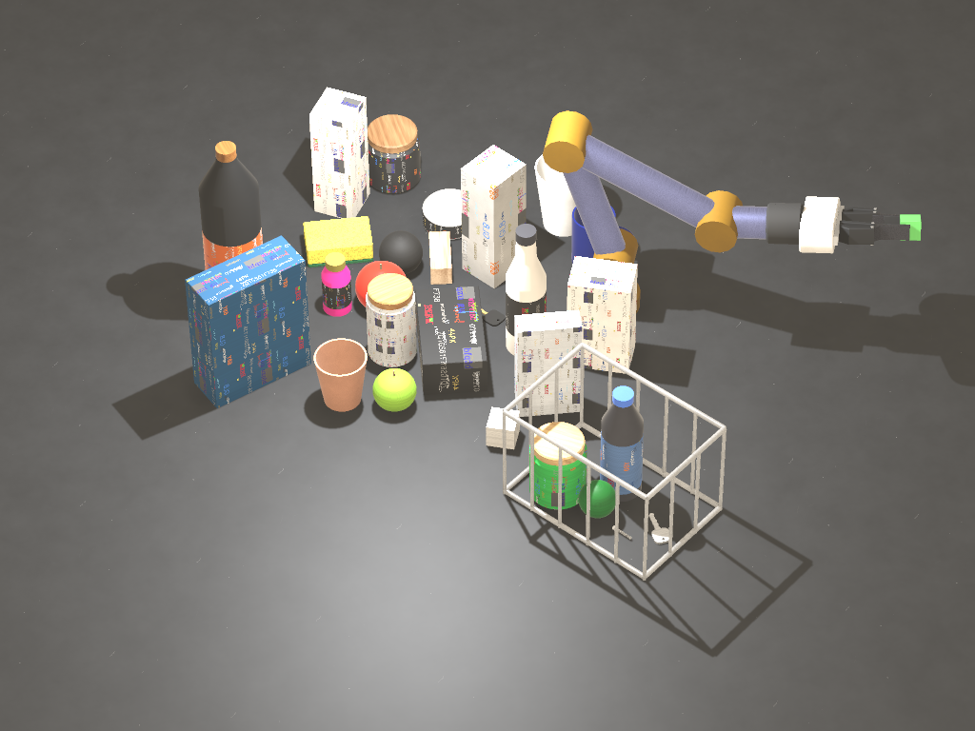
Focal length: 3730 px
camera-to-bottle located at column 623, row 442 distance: 523 centimetres.
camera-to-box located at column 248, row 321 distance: 538 centimetres.
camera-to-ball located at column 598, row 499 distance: 526 centimetres.
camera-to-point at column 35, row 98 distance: 594 centimetres.
